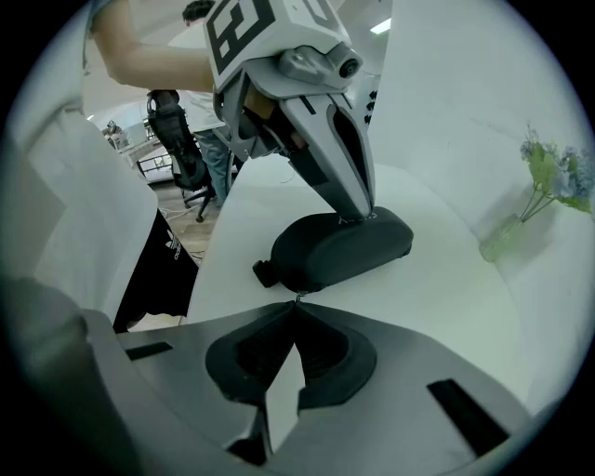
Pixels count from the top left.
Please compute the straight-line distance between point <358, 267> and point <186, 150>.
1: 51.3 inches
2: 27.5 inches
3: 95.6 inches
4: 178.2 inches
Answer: 1
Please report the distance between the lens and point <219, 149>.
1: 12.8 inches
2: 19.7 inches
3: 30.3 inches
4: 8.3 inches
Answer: 3
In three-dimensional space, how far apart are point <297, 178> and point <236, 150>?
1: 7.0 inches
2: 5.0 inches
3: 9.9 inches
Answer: 1
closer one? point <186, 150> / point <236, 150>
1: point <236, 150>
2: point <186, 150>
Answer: 1
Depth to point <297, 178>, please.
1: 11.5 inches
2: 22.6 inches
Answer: 1
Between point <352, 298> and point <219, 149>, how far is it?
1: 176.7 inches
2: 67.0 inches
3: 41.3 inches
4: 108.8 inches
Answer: 3
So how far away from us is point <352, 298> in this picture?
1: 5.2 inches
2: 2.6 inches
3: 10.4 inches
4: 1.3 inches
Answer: 1
